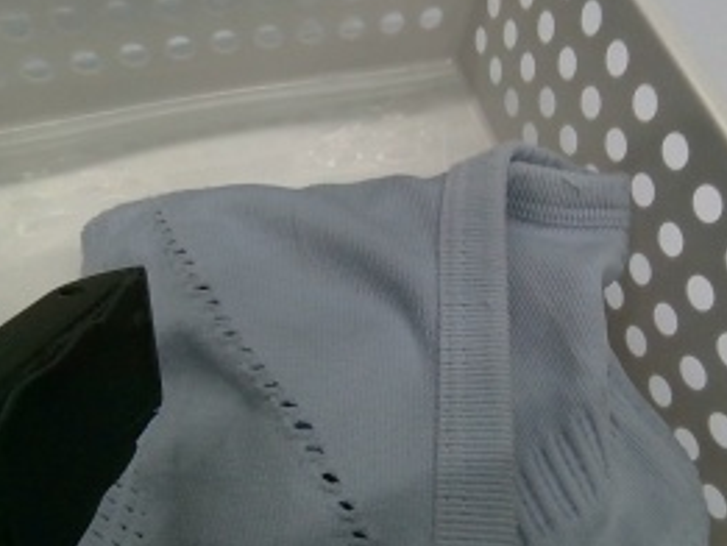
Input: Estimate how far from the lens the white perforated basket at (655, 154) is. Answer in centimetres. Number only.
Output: 14.3
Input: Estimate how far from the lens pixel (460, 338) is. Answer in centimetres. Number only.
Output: 12.6
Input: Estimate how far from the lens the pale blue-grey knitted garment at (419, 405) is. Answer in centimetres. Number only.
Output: 12.4
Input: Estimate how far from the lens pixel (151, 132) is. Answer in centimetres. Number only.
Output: 21.8
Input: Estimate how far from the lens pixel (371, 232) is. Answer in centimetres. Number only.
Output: 14.0
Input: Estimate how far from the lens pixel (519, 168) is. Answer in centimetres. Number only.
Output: 13.9
